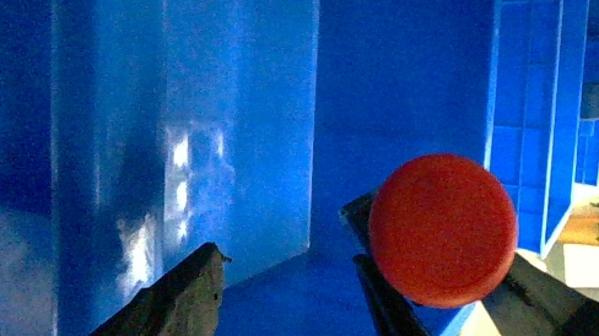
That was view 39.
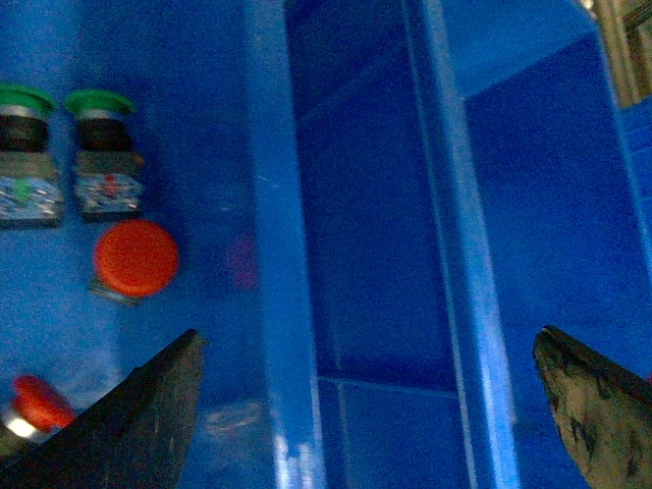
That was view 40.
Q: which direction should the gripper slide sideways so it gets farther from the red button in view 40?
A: right
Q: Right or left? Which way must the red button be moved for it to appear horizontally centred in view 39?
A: left
